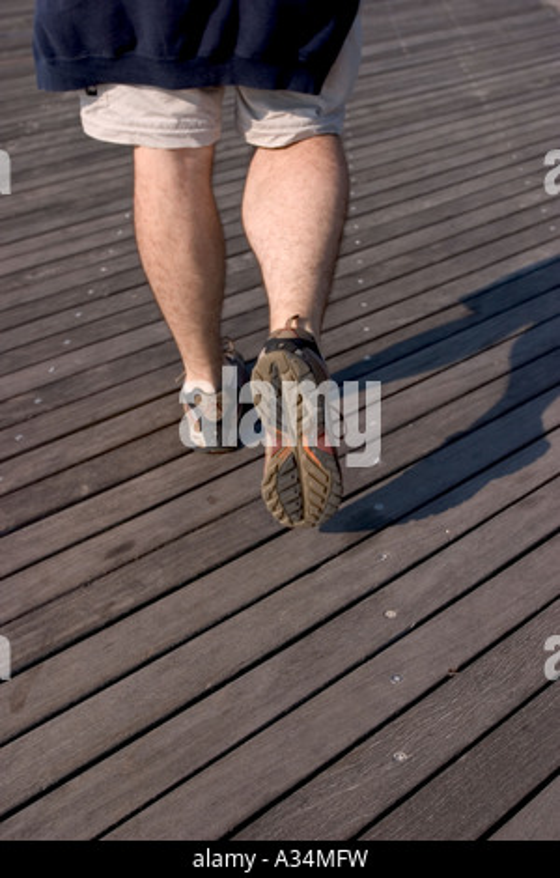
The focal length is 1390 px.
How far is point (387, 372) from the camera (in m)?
2.754
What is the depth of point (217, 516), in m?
2.388
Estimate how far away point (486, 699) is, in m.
2.076
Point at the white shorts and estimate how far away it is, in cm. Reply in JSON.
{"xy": [208, 111], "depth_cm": 215.9}
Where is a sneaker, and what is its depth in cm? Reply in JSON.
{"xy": [295, 445], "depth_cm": 206.6}
